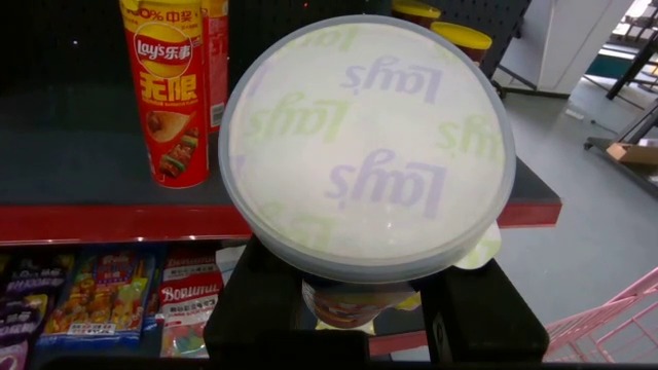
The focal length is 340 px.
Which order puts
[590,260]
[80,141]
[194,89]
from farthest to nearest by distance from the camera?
1. [590,260]
2. [80,141]
3. [194,89]

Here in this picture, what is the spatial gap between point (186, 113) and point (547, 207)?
1.762 feet

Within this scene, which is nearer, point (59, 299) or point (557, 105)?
point (59, 299)

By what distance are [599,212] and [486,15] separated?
7.437 feet

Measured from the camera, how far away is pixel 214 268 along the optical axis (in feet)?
2.445

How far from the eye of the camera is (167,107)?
12.91 inches

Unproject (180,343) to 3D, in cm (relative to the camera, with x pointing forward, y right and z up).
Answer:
(64.4, -28.5, -30.1)

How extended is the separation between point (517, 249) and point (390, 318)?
1.398m

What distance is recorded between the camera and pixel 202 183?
0.406 meters

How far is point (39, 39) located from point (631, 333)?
2180 millimetres

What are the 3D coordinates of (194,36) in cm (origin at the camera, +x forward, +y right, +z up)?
(30.3, -12.2, 13.6)

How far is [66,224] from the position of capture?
348 millimetres

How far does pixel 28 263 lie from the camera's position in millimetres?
699

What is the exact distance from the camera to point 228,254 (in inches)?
29.89

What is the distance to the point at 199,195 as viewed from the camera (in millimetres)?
392

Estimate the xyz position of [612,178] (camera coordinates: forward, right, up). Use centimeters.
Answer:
(265.2, 223.4, 6.9)

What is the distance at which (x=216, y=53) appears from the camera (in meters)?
0.432

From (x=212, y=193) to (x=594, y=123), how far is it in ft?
13.450

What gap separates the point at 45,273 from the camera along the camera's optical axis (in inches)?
27.10

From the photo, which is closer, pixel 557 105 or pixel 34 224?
pixel 34 224

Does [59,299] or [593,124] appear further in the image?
[593,124]

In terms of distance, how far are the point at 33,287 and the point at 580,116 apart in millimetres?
4213

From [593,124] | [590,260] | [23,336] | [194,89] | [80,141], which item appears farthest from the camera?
[593,124]
